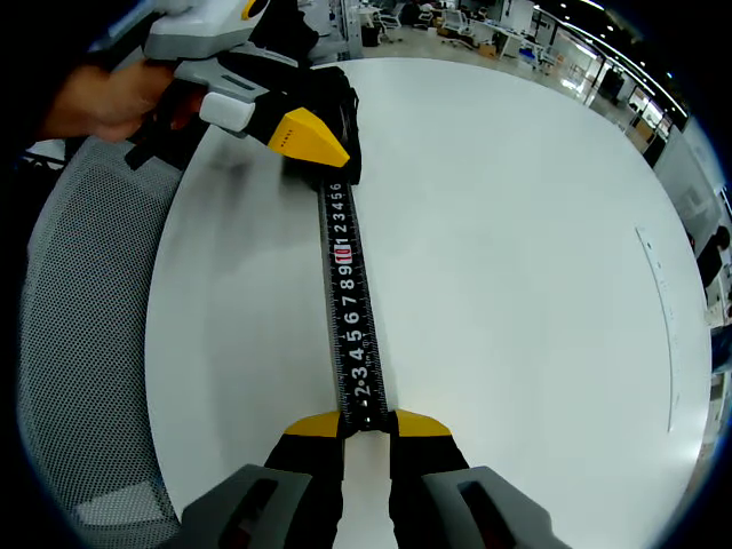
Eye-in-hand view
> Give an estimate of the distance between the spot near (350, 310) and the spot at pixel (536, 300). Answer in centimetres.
12.7
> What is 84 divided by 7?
It's 12
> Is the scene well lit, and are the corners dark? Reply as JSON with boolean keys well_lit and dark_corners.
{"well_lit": true, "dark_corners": true}
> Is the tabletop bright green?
No, the tabletop is white.
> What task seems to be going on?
Two grippers seem to be pulling out or stretching a tape measure over a table.
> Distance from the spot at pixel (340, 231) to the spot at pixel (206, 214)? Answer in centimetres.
14.1
